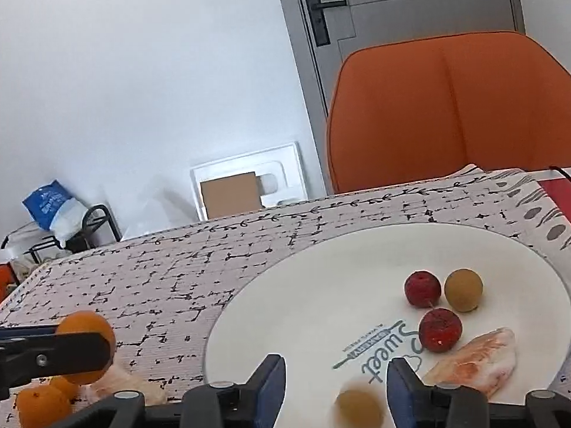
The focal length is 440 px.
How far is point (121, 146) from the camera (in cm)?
172.4
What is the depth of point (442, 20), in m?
1.426
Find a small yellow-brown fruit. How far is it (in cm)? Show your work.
Position in the image: (463, 285)
Edges: (463, 268), (463, 312)
Size in pixels = 312 - 268 = 44 px
Actual size ~ 2.7 cm
Distance = focal length * actual size / size in pixels = 440 * 2.7 / 44 = 27.0 cm
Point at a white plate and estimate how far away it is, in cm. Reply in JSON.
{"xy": [313, 309], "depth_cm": 30.0}
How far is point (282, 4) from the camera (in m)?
1.424
